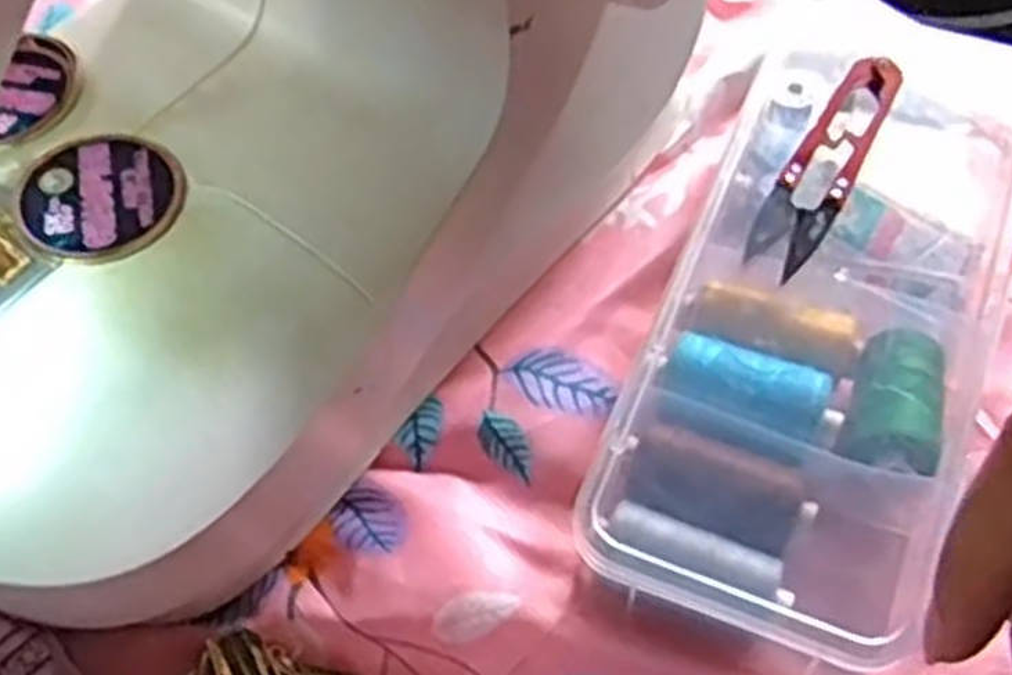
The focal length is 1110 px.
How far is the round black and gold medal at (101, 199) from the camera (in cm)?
34.0
